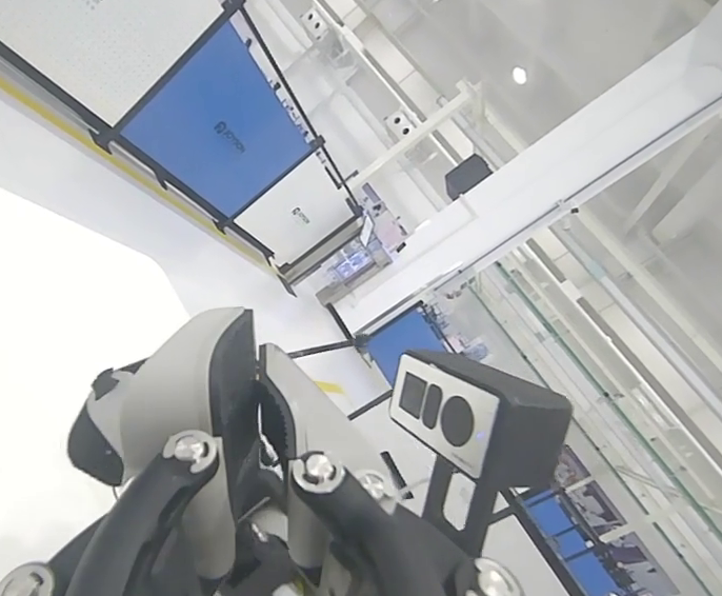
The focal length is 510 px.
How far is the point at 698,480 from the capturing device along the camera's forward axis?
4934 millimetres

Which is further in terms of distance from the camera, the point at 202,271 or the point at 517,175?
the point at 517,175

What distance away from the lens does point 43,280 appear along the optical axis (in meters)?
0.432

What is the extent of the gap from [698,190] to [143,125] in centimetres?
409.3

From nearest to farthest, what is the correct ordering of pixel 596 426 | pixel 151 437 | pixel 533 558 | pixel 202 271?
1. pixel 151 437
2. pixel 533 558
3. pixel 202 271
4. pixel 596 426

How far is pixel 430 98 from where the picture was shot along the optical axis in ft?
18.503

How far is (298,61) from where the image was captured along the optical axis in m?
5.410

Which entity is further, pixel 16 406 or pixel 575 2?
pixel 575 2

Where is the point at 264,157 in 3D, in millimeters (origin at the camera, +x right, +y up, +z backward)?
(-617, 891, -3060)

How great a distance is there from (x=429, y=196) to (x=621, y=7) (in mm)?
2000

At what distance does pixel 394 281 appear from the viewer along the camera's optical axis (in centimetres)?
394.0

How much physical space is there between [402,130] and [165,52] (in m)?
3.521

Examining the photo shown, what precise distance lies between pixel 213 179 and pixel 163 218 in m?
0.558

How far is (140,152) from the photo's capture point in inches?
97.66

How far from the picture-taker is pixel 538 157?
11.672 feet

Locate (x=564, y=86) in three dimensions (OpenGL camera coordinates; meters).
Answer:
(1.690, 1.803, -4.780)

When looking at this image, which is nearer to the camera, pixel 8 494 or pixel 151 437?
pixel 151 437

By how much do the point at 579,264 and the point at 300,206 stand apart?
10.442 feet

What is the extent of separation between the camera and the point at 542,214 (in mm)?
3516

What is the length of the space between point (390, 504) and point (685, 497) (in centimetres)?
594.0

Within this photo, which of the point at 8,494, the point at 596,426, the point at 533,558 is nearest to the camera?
the point at 8,494

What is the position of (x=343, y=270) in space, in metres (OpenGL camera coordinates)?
(-0.172, 0.247, -4.454)

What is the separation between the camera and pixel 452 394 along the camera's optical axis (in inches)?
7.26
